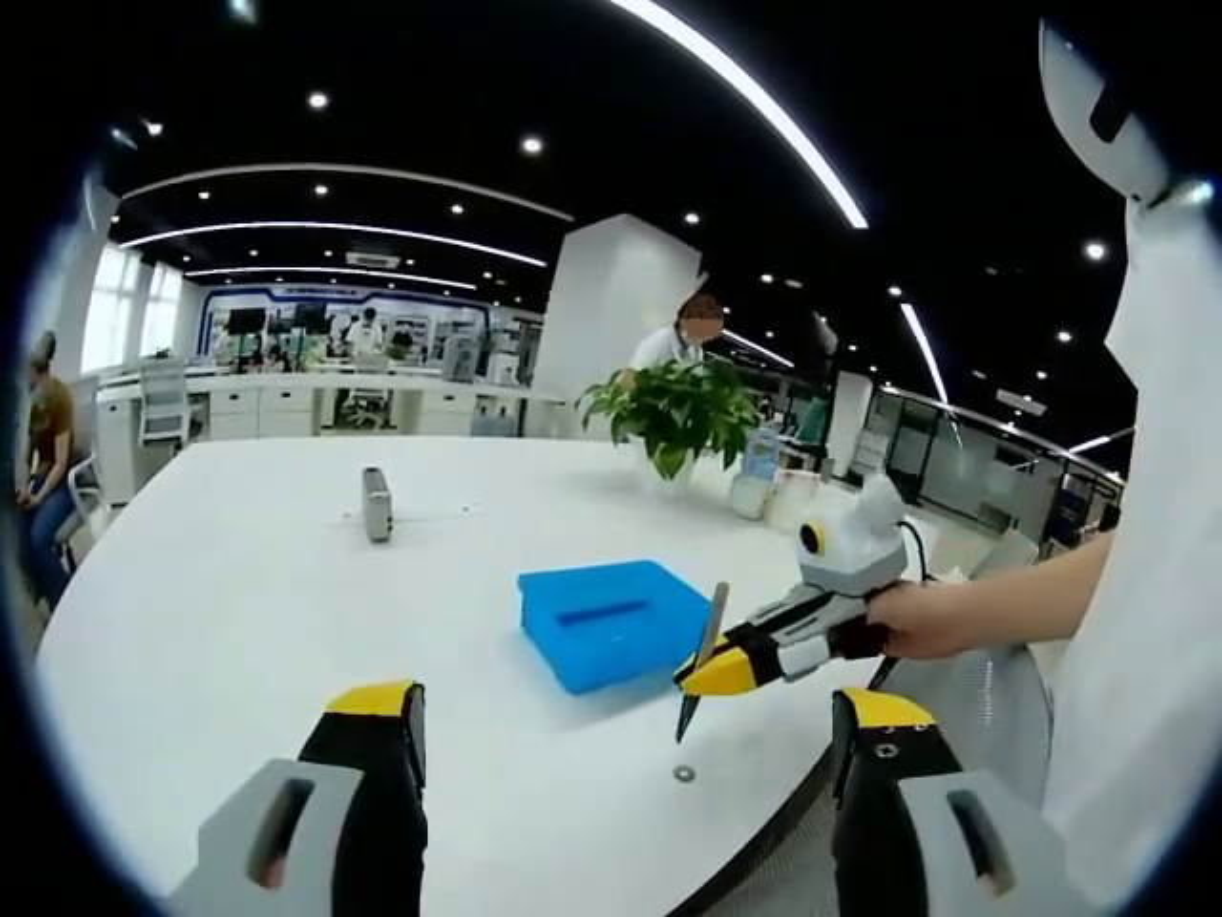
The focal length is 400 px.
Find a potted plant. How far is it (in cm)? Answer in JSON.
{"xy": [684, 409], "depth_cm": 77.3}
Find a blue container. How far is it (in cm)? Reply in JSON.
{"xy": [617, 621], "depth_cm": 41.1}
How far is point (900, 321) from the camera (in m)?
3.50
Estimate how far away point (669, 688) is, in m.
0.33
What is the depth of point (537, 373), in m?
3.81
